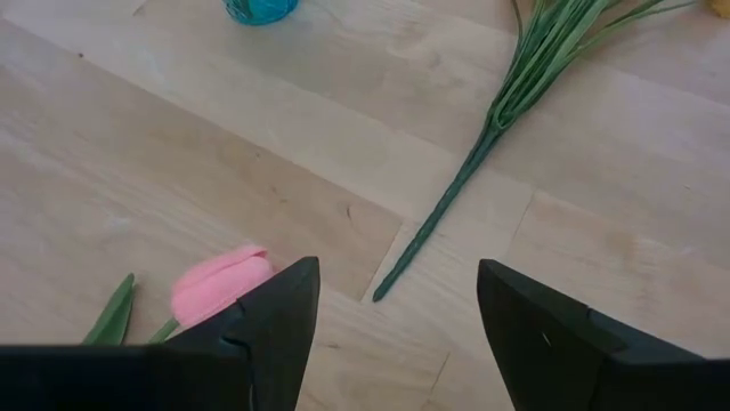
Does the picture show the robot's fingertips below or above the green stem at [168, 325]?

Above

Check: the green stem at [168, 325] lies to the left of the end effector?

Yes

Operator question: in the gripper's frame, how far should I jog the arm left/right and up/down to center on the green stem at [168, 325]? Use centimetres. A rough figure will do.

Left by 10 cm and down by 5 cm

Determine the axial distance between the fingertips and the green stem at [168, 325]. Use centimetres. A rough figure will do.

About 4 cm

